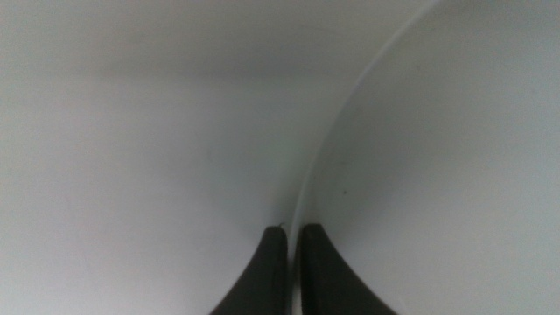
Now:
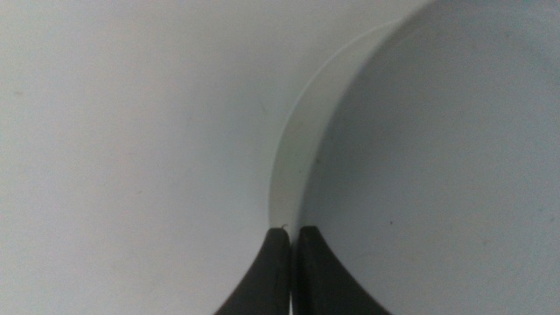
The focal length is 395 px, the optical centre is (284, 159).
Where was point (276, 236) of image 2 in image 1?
on the gripper
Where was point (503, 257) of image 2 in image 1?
out of view
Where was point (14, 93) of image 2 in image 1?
out of view
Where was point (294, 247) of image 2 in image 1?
on the gripper
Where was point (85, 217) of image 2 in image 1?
out of view
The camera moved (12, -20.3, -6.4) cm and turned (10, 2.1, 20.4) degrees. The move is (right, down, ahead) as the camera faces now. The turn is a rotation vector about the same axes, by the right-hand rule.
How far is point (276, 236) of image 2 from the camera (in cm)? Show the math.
Match in image 1: it moves with the camera, so can't triangulate
Depth ≈ 10.8 cm
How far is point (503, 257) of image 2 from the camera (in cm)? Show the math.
Match in image 1: out of view, so can't triangulate
Depth ≈ 18.3 cm
